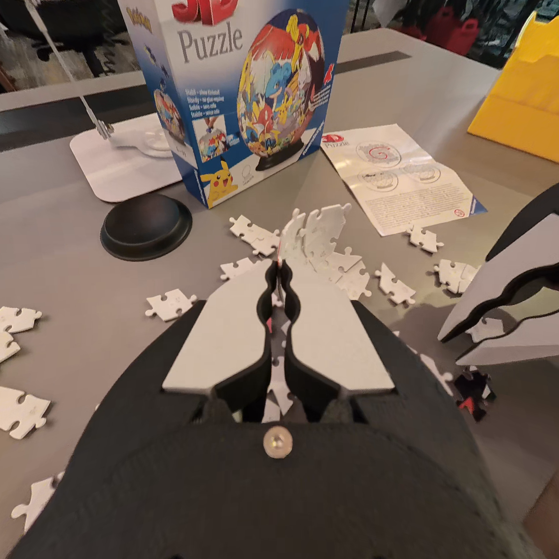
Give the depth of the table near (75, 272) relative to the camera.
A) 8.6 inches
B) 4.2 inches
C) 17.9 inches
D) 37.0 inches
A
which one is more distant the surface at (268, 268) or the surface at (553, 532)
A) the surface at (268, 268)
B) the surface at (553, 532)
B
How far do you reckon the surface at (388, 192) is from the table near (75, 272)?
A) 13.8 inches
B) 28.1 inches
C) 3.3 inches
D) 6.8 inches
A
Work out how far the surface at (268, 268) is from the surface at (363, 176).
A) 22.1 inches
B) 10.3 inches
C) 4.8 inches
B
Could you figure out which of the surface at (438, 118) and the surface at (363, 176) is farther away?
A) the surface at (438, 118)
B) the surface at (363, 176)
A
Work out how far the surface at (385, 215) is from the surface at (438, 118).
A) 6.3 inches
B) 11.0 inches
B
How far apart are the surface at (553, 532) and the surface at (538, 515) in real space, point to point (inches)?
0.4 inches
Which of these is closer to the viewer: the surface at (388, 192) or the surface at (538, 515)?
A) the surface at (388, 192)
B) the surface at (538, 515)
B
